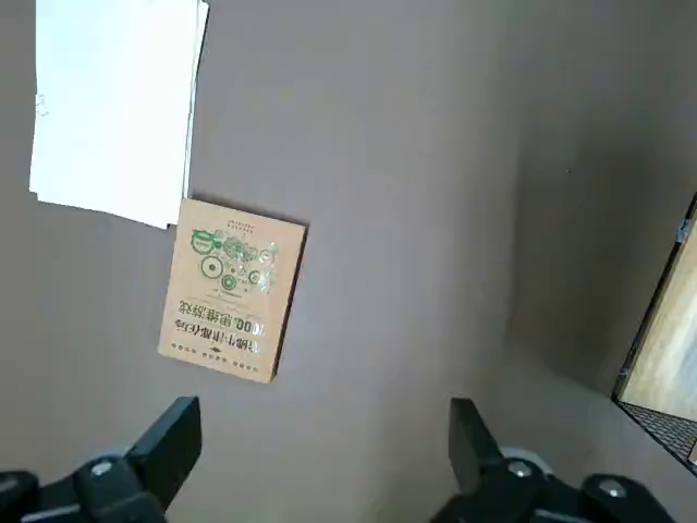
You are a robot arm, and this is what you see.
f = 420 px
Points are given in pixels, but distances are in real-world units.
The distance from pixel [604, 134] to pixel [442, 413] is 43 cm.
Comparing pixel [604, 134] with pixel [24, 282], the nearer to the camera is pixel [604, 134].
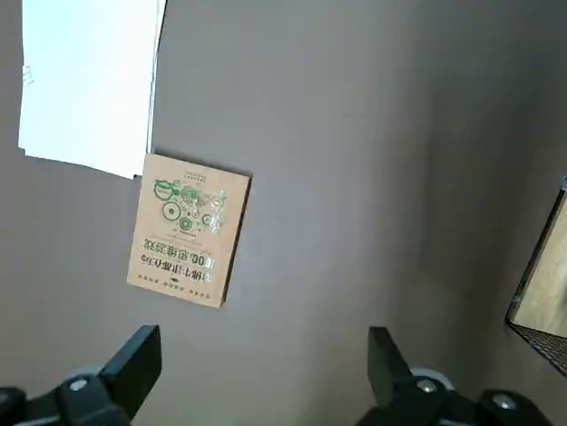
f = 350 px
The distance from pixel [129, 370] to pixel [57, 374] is 74 cm.
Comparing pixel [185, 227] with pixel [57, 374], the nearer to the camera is pixel [185, 227].
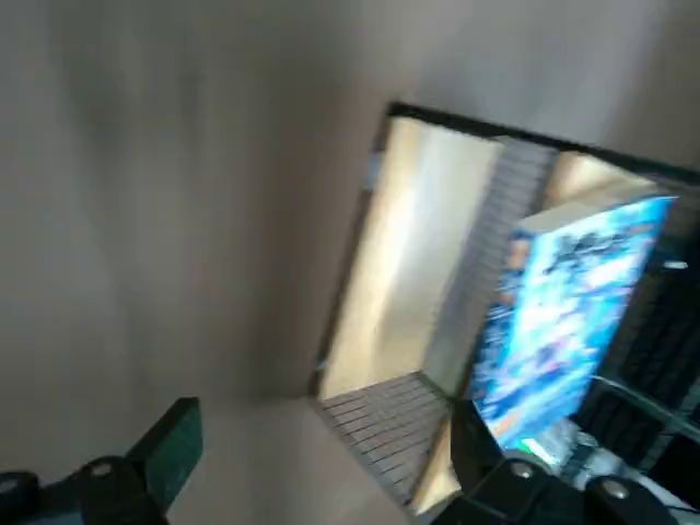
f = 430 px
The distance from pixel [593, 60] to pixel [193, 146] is 60 cm.
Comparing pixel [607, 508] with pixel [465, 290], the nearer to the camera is pixel [607, 508].
